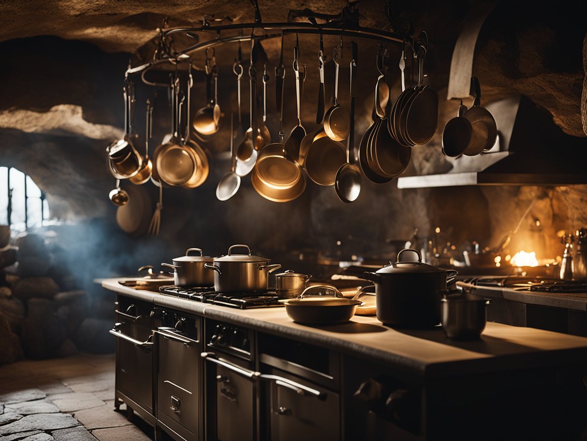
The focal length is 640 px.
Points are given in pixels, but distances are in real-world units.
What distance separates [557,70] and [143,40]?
3.90 m

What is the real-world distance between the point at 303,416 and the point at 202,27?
2.17m

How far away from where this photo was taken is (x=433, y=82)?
242 inches

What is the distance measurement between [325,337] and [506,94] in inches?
148

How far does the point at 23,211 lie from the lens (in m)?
8.71

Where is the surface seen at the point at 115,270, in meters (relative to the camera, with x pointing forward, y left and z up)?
(8.10, 2.25, -0.63)

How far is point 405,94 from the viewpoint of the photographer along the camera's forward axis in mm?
3228

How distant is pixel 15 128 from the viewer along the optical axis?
726 centimetres

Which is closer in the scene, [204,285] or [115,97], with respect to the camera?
[204,285]

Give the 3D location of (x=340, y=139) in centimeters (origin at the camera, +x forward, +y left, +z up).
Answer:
(359, -26, 45)

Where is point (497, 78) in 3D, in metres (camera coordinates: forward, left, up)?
(5.03, -1.59, 1.11)

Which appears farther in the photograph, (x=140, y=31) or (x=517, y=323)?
(x=140, y=31)

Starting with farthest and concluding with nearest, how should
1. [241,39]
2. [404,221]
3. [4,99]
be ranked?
[404,221] > [4,99] > [241,39]

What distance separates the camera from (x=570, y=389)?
2.38 meters

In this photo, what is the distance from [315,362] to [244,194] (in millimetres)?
6105

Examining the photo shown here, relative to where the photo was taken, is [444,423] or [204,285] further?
[204,285]

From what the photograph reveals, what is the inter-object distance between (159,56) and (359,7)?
163 cm

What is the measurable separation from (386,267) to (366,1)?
122 inches

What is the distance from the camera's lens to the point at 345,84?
7.03 metres

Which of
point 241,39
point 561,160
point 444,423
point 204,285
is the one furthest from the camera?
point 561,160

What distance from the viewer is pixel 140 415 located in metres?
4.34

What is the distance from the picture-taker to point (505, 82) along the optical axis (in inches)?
199

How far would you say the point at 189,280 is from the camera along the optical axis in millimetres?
4141
